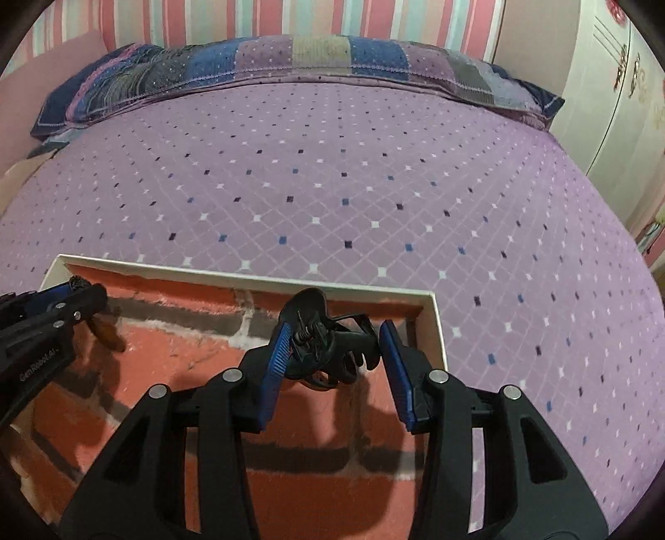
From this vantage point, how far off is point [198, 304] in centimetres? 16.5 cm.
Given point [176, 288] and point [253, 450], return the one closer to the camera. Point [253, 450].
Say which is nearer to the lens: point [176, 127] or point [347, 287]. Point [347, 287].
